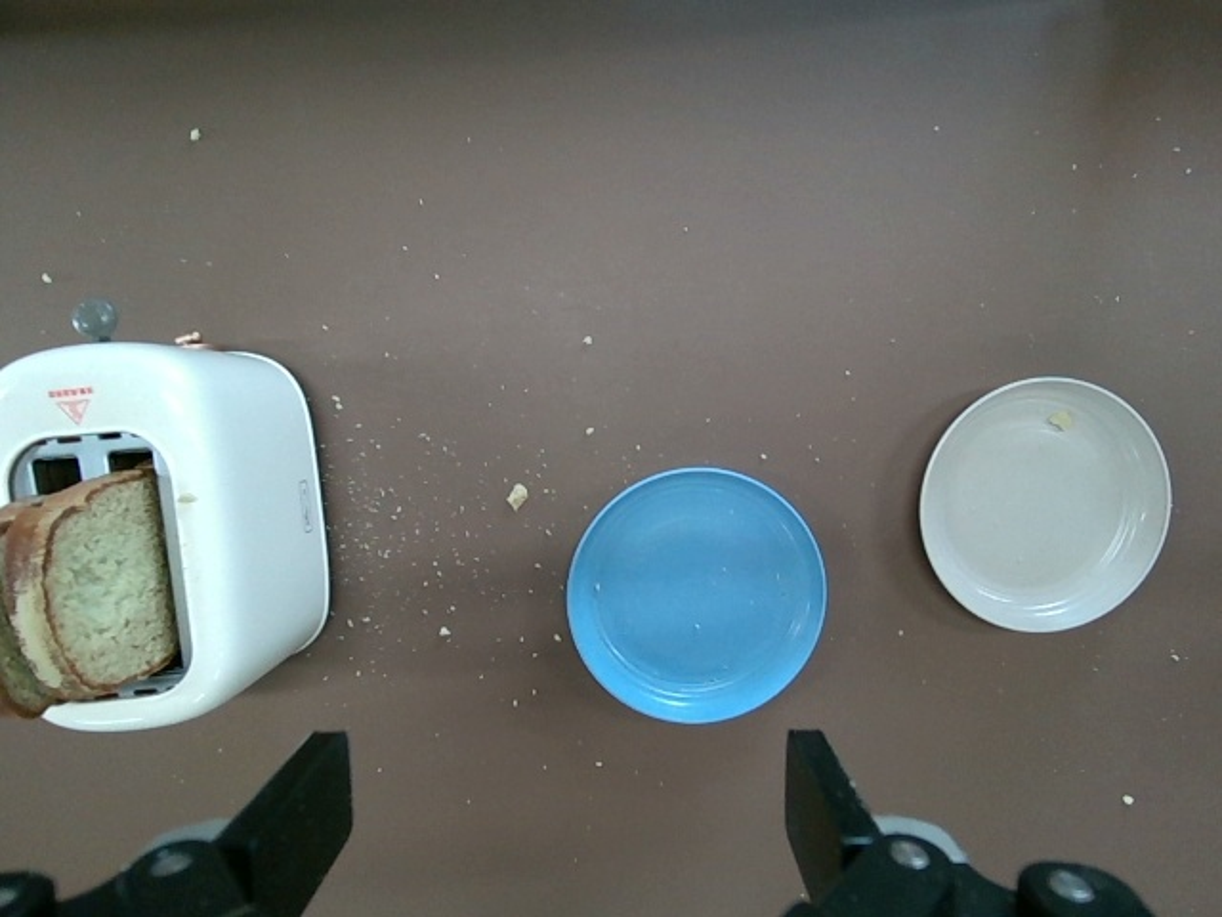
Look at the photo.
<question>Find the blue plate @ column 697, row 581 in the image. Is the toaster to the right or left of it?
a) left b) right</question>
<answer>a) left</answer>
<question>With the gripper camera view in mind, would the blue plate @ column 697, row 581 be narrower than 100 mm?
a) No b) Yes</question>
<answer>a) No</answer>
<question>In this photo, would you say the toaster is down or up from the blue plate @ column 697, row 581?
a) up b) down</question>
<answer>a) up</answer>
